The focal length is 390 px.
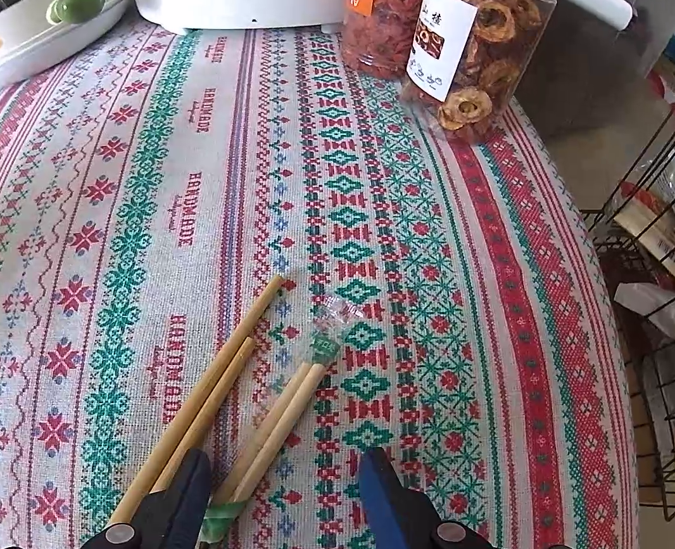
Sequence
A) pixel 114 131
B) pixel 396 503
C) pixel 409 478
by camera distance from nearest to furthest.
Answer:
pixel 396 503 < pixel 409 478 < pixel 114 131

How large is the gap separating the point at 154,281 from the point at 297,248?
0.188 feet

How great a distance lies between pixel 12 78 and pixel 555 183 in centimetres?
37.8

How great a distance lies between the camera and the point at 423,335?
0.140m

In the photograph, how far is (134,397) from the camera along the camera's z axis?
0.379 feet

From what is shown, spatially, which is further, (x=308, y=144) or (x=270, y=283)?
(x=308, y=144)

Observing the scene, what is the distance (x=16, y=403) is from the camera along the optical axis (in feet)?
0.348

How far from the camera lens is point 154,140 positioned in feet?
0.575

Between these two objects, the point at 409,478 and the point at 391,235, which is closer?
the point at 409,478

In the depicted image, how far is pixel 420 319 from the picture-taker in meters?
0.144

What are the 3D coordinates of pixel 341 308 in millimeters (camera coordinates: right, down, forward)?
(1, 12, 142)

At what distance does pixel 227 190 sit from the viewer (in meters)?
0.162

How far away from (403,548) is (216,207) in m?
0.140

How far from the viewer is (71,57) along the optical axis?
225 millimetres

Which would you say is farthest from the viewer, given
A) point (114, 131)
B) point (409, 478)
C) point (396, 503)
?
point (114, 131)

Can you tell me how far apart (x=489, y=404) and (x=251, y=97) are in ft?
0.616

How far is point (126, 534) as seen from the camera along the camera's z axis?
60 mm

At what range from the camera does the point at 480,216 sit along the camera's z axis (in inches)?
6.85

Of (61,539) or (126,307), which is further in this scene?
(126,307)

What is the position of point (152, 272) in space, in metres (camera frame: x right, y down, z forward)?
(-0.071, -0.003, 0.141)

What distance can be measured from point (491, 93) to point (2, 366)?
25.2cm

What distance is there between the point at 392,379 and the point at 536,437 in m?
0.061

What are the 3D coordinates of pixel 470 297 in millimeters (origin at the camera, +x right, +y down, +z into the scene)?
(54, 7, 151)
